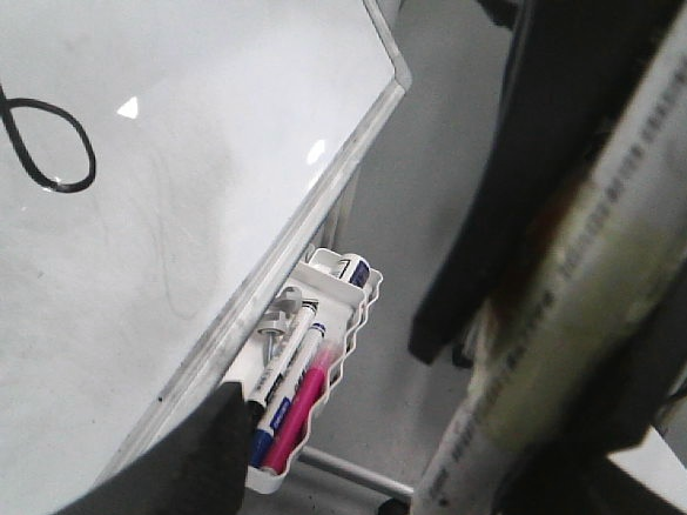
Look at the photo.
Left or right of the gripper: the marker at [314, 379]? Going by the photo, left.
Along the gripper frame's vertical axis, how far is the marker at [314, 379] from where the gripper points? Move 189 mm down.
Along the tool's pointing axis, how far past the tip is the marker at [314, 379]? Approximately 316 mm.
